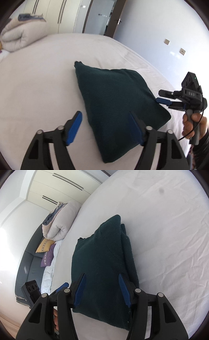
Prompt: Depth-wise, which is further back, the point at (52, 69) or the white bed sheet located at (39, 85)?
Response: The point at (52, 69)

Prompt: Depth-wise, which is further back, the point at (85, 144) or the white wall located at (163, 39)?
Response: The white wall located at (163, 39)

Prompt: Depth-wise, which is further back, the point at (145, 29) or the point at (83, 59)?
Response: The point at (145, 29)

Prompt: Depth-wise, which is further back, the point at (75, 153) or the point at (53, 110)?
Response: The point at (53, 110)

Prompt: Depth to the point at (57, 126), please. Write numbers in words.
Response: Fifteen centimetres

